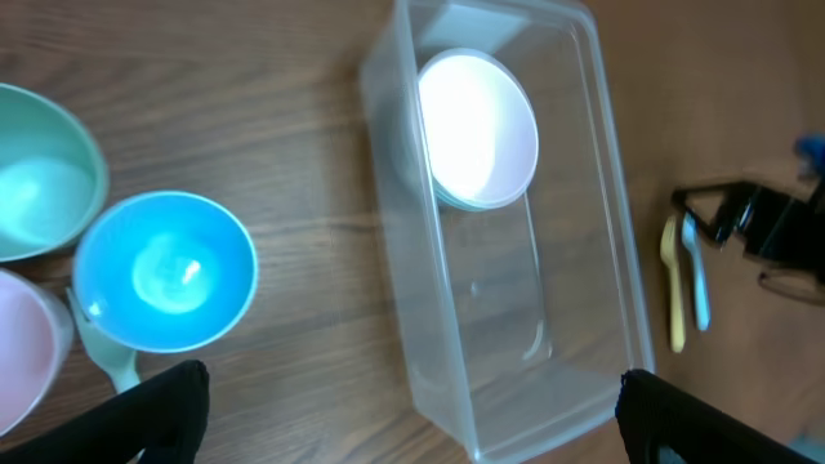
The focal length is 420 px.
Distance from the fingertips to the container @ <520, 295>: thirty-three centimetres.
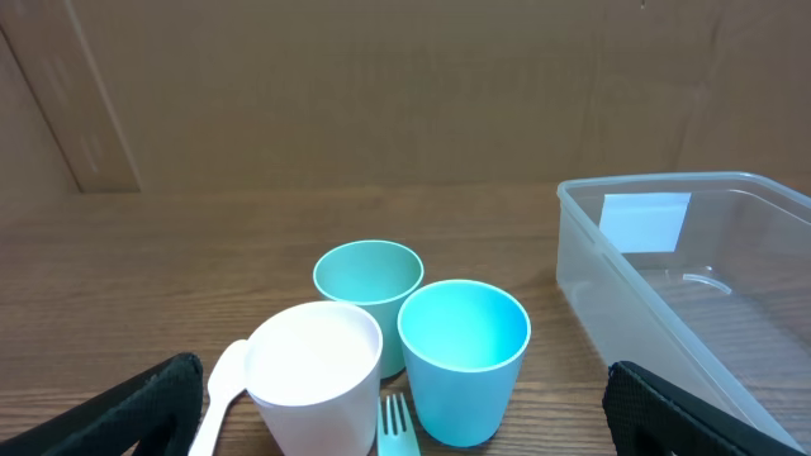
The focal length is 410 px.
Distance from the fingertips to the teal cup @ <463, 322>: nineteen centimetres.
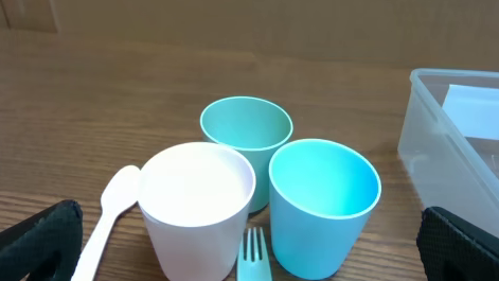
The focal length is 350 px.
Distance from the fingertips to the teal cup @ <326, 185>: twenty centimetres.
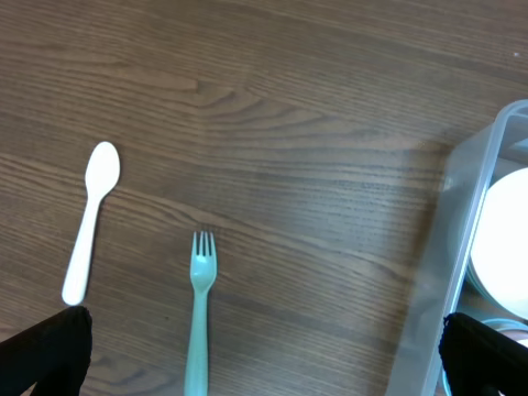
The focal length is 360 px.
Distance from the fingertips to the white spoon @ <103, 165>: thirty-one centimetres.
